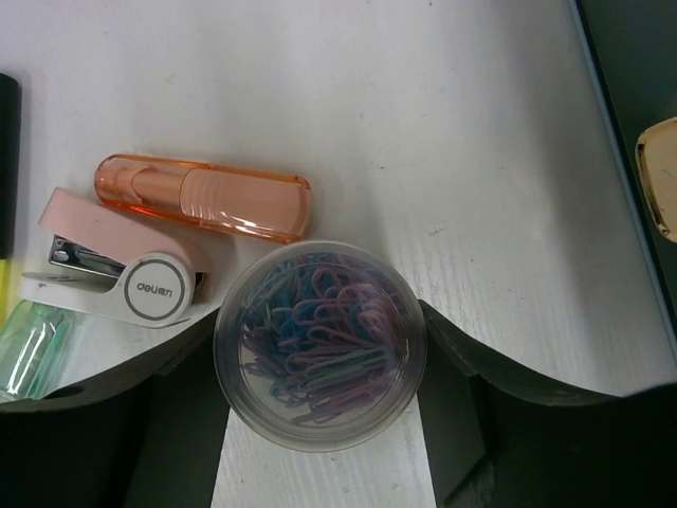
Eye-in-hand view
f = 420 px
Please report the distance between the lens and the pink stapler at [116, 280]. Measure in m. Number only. 0.150
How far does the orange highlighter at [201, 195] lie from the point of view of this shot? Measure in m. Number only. 0.158
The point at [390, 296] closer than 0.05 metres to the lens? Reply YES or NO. NO
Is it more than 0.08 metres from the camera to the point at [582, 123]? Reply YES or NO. YES
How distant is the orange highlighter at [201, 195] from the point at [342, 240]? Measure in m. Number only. 0.057
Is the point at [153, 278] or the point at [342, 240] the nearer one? point at [153, 278]
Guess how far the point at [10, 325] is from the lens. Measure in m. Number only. 0.159
